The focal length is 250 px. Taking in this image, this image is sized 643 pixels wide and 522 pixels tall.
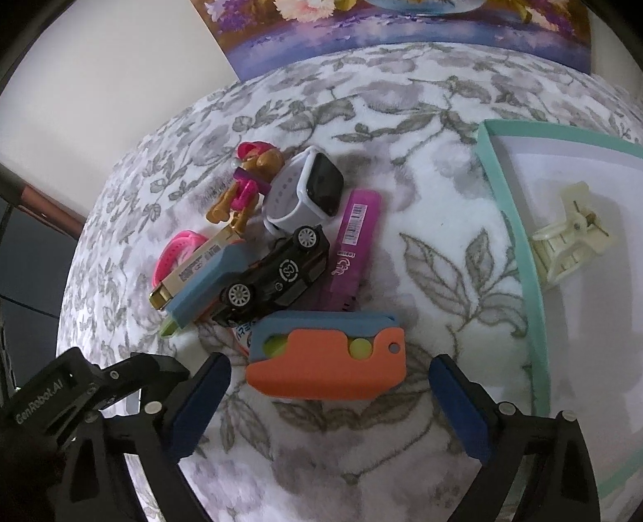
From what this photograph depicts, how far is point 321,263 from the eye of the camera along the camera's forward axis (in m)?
0.134

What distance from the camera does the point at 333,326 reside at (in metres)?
0.110

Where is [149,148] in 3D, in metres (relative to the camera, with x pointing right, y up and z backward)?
(-0.345, 0.234, -0.387)

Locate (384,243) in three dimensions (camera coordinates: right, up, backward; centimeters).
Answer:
(3.6, 1.0, -14.3)

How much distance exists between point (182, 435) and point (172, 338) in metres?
0.139

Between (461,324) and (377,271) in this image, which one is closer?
(461,324)

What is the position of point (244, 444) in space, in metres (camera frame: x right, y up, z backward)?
(-0.050, -0.115, -0.123)

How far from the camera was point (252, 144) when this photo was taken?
0.174 m

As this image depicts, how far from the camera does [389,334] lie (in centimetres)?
10.6

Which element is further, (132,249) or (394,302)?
(132,249)

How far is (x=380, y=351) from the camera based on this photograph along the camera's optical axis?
102 millimetres

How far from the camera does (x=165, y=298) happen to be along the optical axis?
0.499 ft

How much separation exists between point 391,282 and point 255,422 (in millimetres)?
117

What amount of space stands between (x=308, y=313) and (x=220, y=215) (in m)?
0.077

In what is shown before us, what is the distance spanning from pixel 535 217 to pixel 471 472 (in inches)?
5.93

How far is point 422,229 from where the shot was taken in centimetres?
13.8

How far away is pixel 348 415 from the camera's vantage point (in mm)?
114

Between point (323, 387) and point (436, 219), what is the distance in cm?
11.1

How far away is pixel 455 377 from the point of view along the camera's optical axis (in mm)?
80

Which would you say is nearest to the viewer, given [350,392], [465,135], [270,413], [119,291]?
[350,392]

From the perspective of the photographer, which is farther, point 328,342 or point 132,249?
point 132,249

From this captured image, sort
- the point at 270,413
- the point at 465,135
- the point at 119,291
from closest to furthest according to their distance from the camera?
the point at 270,413 < the point at 465,135 < the point at 119,291

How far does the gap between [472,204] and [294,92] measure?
238 millimetres
